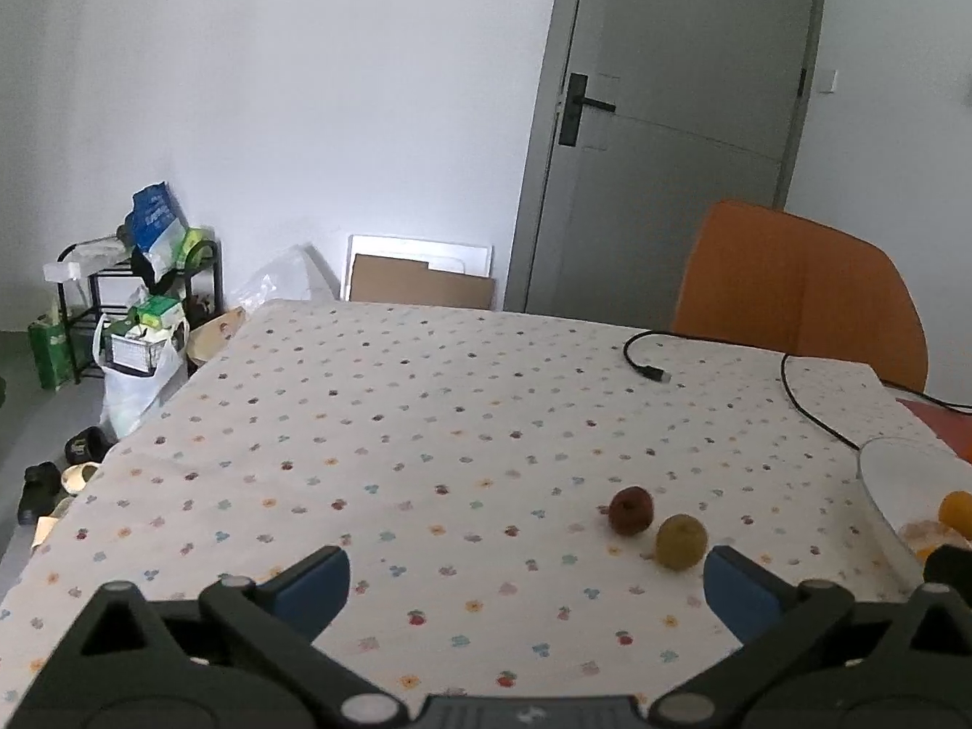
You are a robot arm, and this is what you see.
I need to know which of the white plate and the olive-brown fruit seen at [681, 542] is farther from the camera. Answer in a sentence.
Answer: The white plate is the more distant one.
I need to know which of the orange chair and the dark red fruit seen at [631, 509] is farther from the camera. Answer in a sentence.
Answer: The orange chair is the more distant one.
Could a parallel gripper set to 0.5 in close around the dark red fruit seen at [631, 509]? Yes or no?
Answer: no
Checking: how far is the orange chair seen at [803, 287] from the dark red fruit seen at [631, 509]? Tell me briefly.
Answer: About 26.3 in, straight-line.
